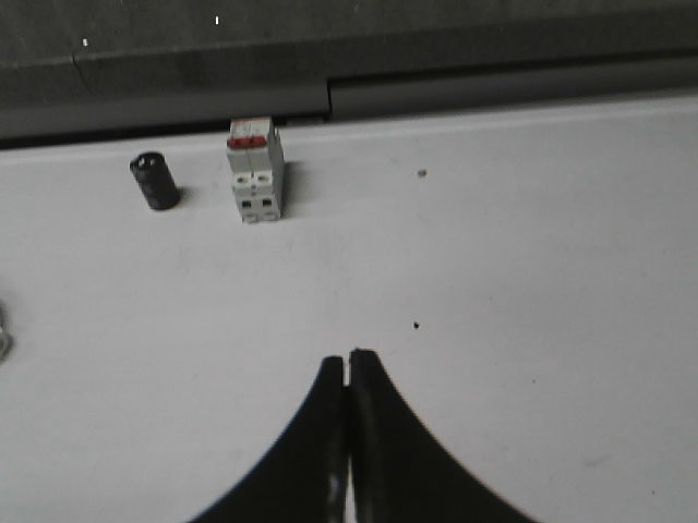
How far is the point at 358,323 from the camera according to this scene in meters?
0.396

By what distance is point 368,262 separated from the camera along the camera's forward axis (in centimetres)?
43.4

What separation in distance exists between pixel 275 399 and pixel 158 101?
342 mm

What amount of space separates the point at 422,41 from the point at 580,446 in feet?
1.150

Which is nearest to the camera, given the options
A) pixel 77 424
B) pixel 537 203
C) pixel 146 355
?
pixel 77 424

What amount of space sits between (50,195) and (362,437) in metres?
0.532

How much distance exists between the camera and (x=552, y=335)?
0.374m

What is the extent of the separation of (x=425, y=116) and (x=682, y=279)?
0.281 meters

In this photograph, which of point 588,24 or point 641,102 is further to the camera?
point 641,102

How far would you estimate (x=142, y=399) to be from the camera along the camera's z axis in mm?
369

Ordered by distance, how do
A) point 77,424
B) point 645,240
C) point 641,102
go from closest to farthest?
point 77,424
point 645,240
point 641,102

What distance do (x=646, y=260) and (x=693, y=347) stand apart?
3.01 inches

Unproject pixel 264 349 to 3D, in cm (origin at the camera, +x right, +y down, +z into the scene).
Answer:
(-5.8, 7.2, 38.8)

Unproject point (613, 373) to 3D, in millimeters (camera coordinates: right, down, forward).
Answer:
(174, 81, 351)

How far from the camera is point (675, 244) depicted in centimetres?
41.9

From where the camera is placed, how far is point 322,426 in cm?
8.3

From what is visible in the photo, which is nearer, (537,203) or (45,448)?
(45,448)

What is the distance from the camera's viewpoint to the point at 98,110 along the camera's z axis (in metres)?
0.554

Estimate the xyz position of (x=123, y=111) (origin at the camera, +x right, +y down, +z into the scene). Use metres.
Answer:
(-0.228, -0.141, 0.556)

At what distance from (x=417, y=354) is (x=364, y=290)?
6.8cm

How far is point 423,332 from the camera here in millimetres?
384

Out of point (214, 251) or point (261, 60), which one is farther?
point (261, 60)

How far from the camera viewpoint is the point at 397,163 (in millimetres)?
514
